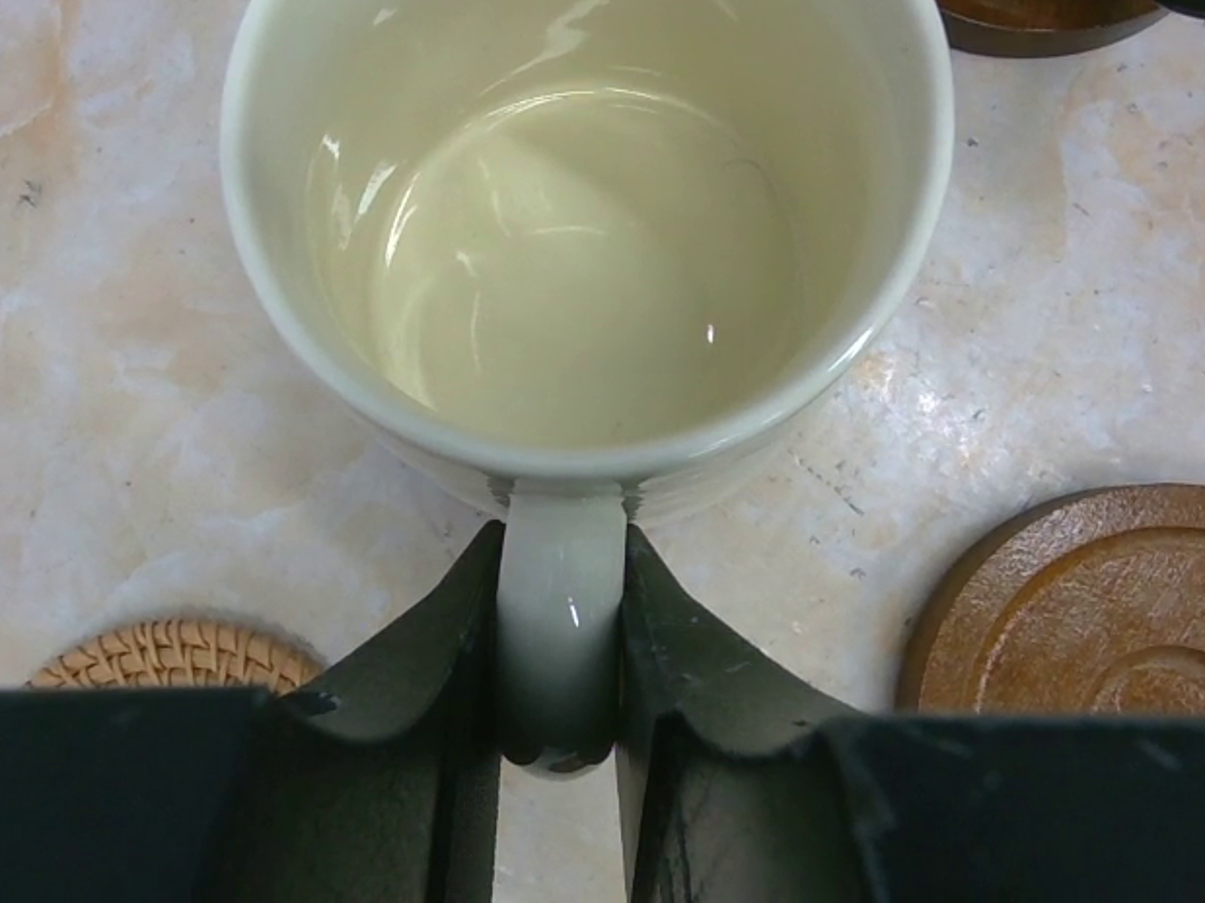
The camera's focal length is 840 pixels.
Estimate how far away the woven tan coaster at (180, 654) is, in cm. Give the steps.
Physical size ≈ 5.8 cm
Edges: (65, 651), (312, 656)
Apparent size = √((312 − 65)² + (656 − 651)²) = 247 px
Distance = focal length × physical size ÷ apparent size = 840 × 5.8 ÷ 247 = 19.7 cm
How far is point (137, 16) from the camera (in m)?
0.21
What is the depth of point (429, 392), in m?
0.15
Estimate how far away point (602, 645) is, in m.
0.10
